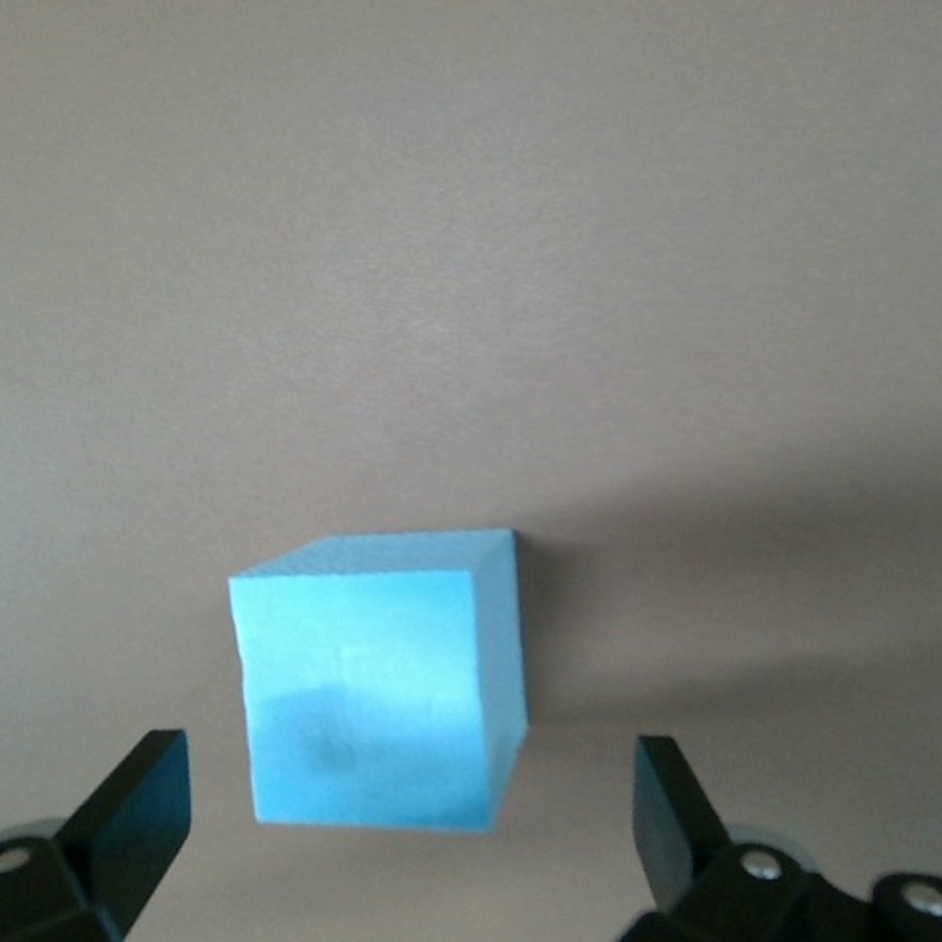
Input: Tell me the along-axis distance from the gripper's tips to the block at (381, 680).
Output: About 0.2 inches
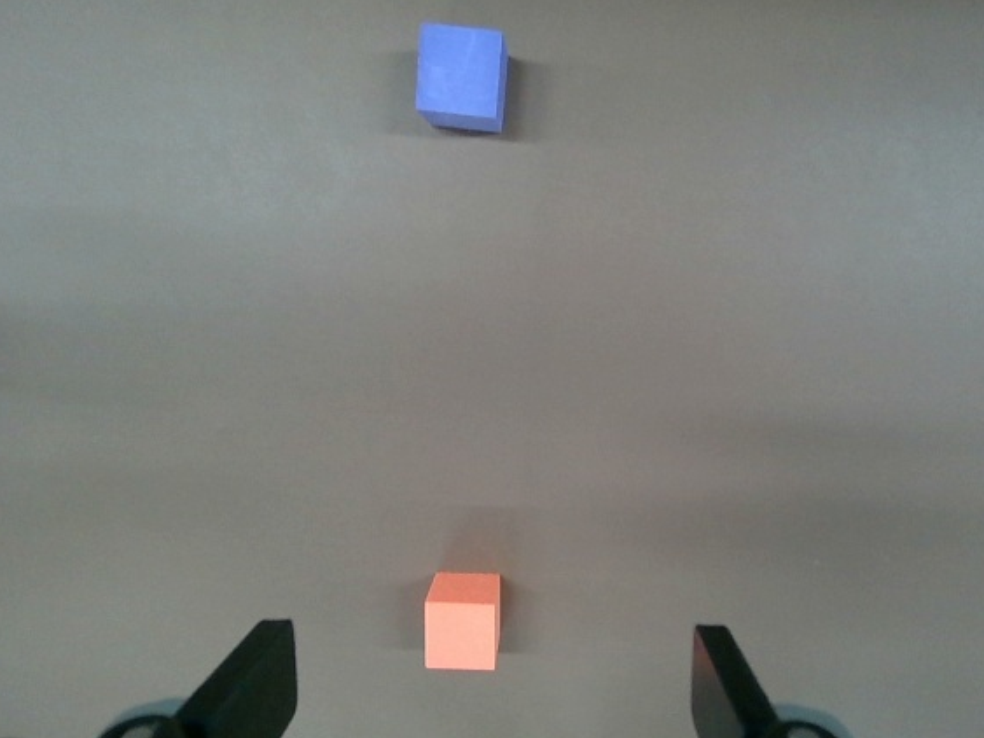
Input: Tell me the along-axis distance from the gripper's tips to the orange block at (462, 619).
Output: About 15.6 inches
